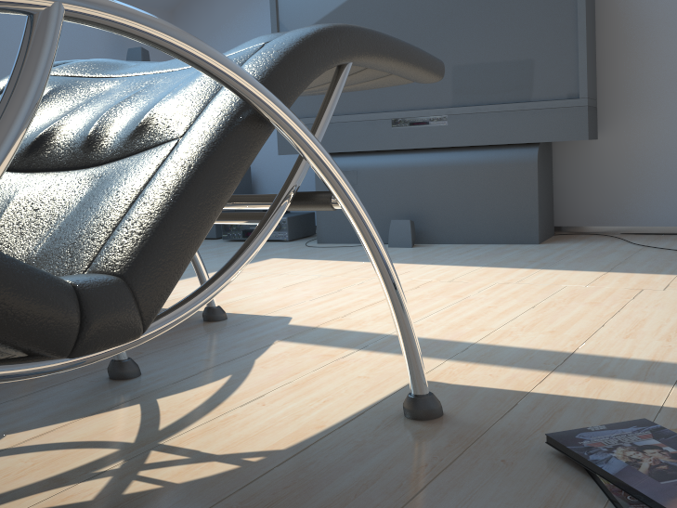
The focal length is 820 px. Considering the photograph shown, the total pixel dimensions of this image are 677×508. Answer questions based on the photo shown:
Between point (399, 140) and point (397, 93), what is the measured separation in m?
0.25

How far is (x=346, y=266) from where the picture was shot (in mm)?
3593

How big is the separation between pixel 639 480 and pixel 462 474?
0.26 meters

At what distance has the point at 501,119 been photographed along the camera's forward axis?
405 centimetres

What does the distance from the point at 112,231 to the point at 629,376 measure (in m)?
1.17

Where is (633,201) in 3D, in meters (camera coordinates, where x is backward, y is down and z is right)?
(-4.21, -0.27, 1.51)

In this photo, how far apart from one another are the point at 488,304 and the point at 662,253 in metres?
1.31

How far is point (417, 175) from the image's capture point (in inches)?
167

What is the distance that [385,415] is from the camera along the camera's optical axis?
1.55 metres

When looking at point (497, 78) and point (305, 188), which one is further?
point (305, 188)

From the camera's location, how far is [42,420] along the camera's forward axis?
1632 mm

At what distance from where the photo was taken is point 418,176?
424 centimetres

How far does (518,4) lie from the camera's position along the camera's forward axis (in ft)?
13.0

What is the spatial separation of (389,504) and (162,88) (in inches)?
28.6

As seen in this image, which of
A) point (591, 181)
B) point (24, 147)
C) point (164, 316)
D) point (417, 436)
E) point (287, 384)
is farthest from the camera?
point (591, 181)

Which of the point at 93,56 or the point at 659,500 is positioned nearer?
the point at 659,500

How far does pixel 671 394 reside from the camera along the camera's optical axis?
62.8 inches

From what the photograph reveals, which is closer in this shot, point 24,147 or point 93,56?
point 24,147

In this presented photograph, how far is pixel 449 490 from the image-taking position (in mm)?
1204

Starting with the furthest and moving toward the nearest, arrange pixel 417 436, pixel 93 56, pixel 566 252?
pixel 93 56, pixel 566 252, pixel 417 436

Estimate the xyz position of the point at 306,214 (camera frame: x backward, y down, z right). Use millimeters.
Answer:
(-4889, -232, -188)

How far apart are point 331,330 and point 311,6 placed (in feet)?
8.58

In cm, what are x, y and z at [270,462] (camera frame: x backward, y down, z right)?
(-135, 34, -11)
